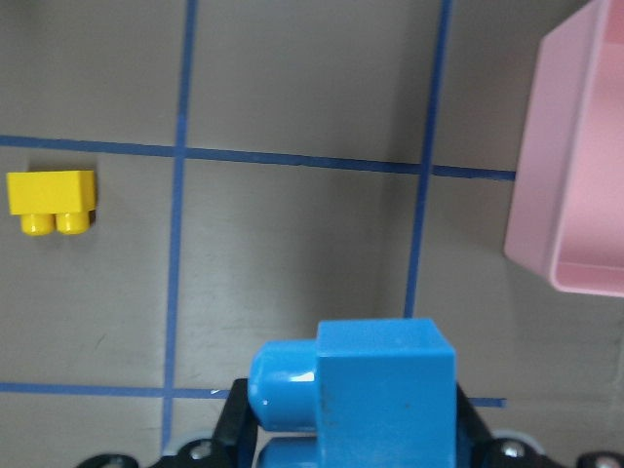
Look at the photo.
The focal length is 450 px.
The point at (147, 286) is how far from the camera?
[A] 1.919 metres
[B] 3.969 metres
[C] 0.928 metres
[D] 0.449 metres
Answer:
D
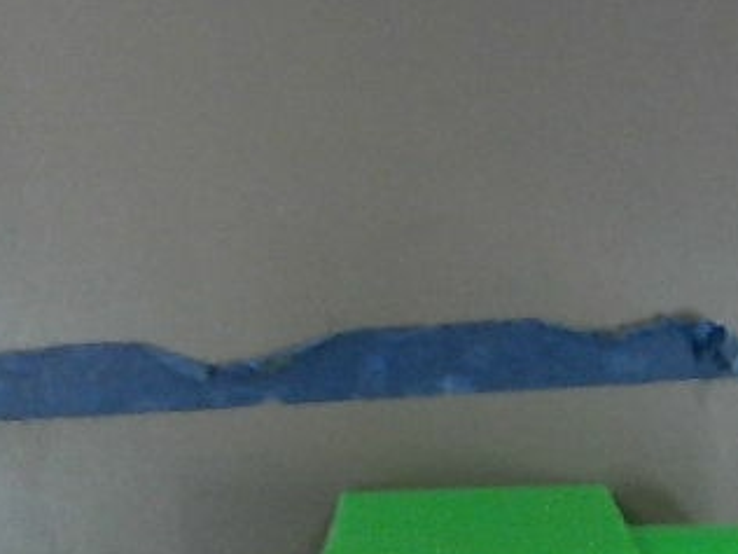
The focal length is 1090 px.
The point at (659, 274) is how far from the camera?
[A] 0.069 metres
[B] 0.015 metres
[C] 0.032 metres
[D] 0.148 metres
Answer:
D
